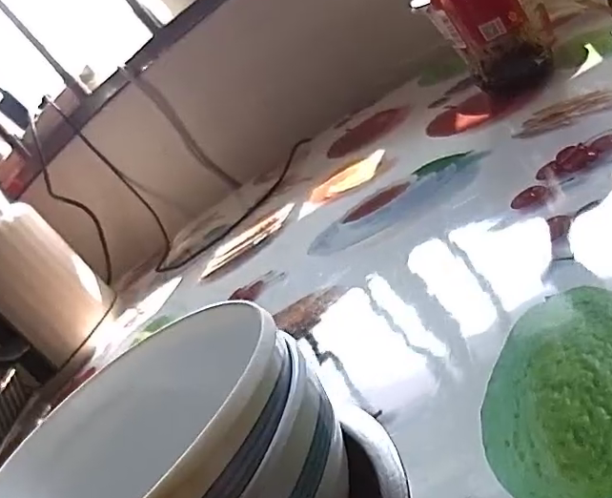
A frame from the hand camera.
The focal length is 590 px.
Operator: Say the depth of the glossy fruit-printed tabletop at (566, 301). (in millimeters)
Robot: 196 millimeters
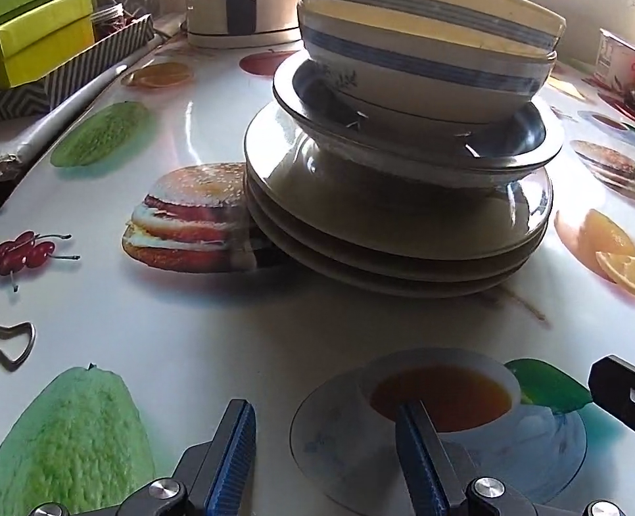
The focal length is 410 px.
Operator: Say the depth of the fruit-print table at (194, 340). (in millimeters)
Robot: 144 millimeters
